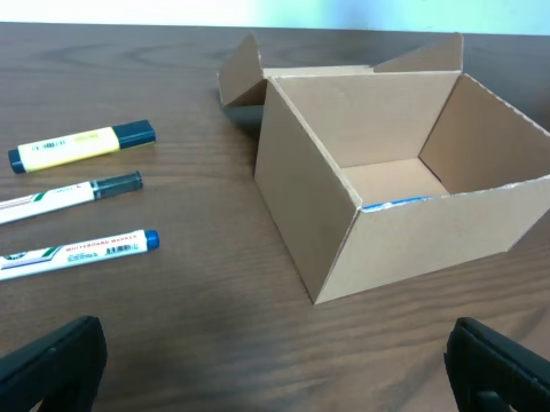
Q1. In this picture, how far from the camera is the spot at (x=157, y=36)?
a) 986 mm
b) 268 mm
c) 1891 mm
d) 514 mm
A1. d

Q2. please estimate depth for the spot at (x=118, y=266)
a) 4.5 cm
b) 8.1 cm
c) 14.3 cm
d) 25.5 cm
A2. d

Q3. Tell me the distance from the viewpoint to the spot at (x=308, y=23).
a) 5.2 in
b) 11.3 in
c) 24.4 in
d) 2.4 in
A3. c

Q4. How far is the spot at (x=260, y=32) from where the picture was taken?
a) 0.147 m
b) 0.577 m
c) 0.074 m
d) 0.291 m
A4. b

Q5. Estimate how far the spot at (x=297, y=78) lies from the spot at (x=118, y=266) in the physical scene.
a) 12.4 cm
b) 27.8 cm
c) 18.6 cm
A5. c

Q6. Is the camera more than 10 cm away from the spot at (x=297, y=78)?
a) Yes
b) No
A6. a

